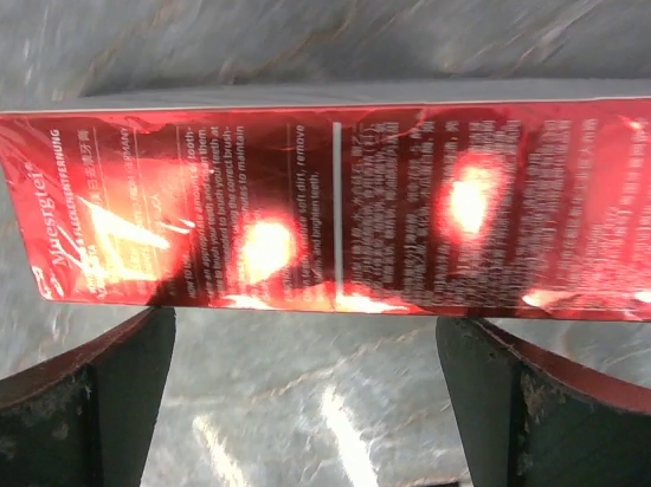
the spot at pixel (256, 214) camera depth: 11cm
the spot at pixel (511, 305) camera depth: 11cm
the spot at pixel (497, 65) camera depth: 14cm
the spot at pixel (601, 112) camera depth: 10cm
